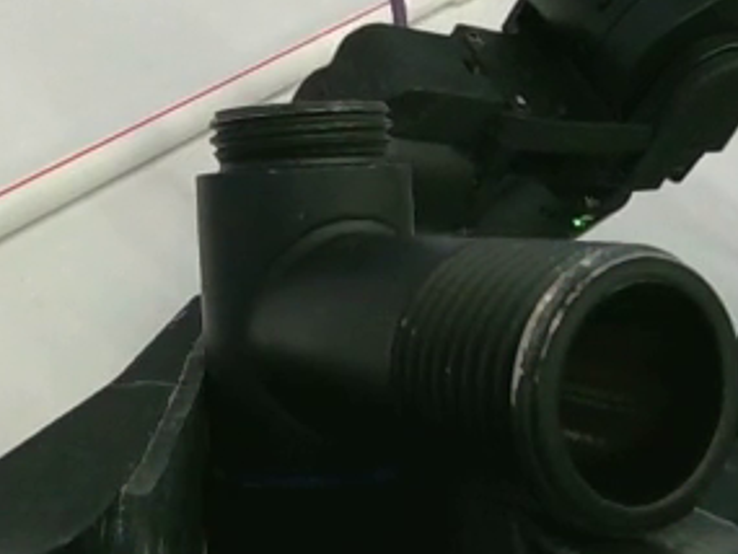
**Question:** Checking: how far is the surface at 501,229 from my camera right now?
**Answer:** about 0.341 m

**Question:** What's the depth to the surface at 728,37?
**Answer:** about 0.308 m

**Question:** Please tell me the depth of the surface at 99,304 as seen from the camera.
**Answer:** about 0.517 m

**Question:** What depth would a depth sensor at the camera report for the surface at 602,480?
**Answer:** about 0.083 m

**Question:** Estimate depth: the surface at 661,467.
**Answer:** about 0.084 m

**Question:** Please tell me the depth of the surface at 151,14 as seen from the camera.
**Answer:** about 0.692 m

